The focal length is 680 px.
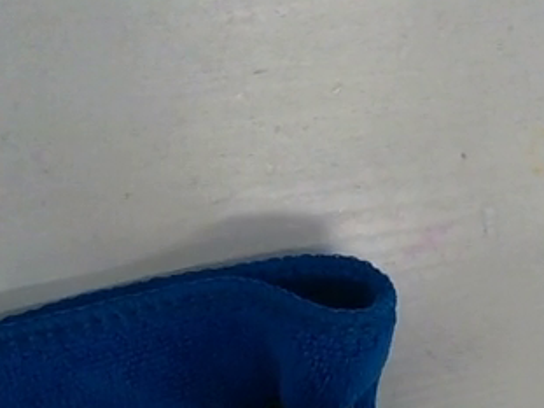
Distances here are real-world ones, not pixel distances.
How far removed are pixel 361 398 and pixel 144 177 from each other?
62 mm

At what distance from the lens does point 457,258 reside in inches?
6.07

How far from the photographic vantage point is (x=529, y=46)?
5.75 inches

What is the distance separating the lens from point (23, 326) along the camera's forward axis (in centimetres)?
13.2

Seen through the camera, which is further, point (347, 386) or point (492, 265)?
point (492, 265)

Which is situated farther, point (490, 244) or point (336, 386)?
point (490, 244)

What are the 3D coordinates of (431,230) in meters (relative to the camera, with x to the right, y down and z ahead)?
(0.036, 0.006, 0.151)

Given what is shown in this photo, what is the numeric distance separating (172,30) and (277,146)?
0.03 meters

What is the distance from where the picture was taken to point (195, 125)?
13.4cm

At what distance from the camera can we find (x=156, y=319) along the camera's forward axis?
5.34 inches

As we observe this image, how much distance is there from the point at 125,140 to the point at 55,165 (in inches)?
0.52

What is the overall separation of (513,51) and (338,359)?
0.07 meters

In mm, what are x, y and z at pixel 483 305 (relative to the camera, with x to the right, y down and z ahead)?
(51, 24, 159)

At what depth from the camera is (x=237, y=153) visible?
137mm

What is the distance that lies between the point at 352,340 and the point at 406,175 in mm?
39

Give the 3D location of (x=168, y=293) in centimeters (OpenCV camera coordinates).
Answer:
(-2.0, 1.8, 13.5)

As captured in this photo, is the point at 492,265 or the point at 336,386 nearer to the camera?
the point at 336,386

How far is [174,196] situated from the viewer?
0.14 meters

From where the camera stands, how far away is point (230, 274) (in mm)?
140

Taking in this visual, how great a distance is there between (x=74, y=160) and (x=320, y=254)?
52 mm

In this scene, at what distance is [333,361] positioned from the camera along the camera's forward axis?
0.427ft
